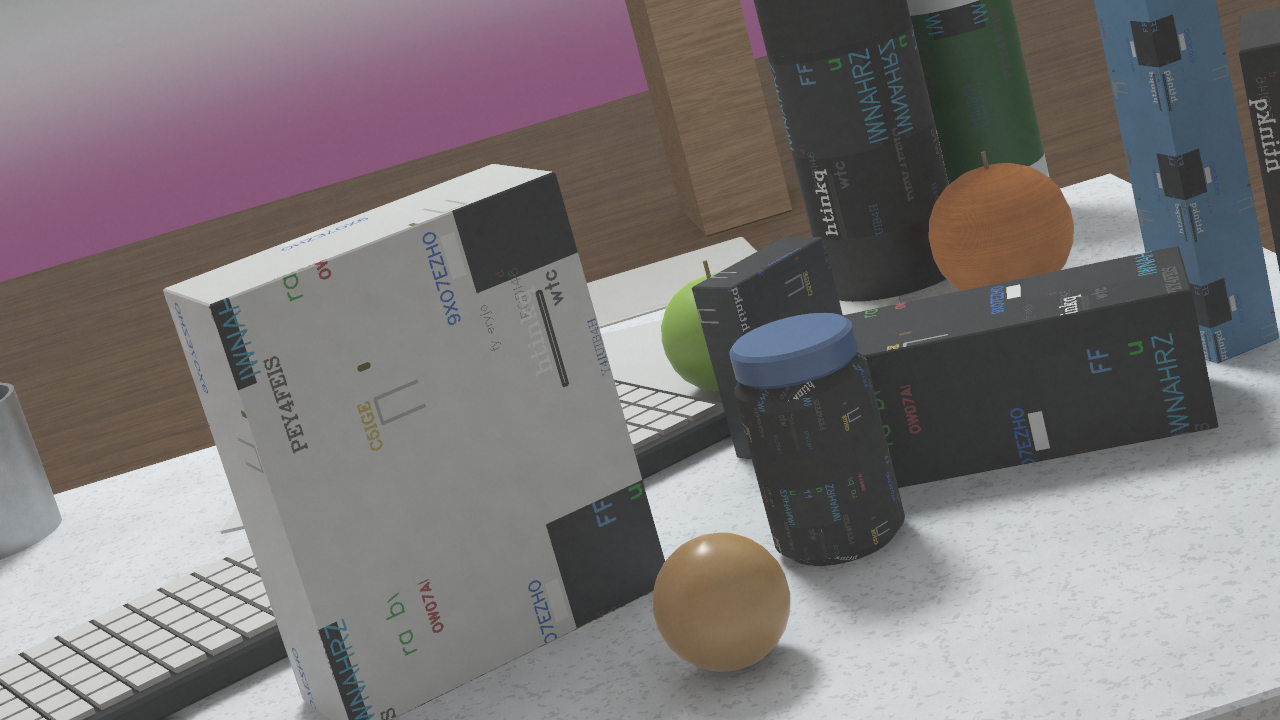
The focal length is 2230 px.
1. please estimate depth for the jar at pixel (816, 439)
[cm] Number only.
96.8
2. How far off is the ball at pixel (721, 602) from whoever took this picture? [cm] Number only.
88.8
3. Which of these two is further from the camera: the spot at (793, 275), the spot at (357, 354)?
spot at (793, 275)
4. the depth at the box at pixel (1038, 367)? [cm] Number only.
102.7
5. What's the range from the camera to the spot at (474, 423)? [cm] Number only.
96.0
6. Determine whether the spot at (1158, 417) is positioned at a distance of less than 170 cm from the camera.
yes
